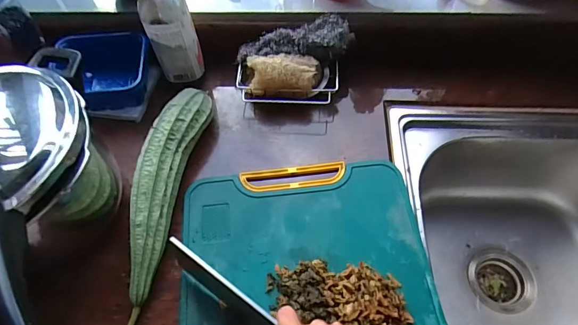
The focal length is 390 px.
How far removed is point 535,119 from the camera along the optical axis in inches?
23.94

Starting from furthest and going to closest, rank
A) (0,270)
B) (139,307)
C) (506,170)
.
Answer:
(506,170) > (139,307) > (0,270)

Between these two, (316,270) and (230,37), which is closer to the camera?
(316,270)

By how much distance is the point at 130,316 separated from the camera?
0.446m

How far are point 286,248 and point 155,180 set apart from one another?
0.184 m

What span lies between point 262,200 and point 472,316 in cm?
40.9

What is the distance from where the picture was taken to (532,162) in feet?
2.322

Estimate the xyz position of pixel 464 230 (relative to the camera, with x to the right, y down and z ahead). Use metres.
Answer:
(0.324, 0.126, 0.720)

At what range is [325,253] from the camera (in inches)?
18.78

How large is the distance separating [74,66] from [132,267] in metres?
0.257

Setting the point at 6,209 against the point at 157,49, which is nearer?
the point at 6,209

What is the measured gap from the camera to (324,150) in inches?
22.31

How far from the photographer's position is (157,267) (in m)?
0.467

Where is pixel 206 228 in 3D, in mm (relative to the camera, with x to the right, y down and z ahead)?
(-106, 85, 501)

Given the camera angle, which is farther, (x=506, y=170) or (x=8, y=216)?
(x=506, y=170)

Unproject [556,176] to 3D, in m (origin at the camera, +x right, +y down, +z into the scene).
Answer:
(0.475, 0.025, 0.691)

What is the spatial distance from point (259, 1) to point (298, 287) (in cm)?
48.0

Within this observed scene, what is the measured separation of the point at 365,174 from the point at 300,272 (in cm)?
16.4

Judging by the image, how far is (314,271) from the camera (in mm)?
448

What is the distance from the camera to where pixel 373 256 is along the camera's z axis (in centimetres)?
47.6

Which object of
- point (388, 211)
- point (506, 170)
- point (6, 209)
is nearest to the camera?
point (6, 209)

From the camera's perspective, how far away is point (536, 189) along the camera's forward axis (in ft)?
2.388

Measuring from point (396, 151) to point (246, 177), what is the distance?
220mm
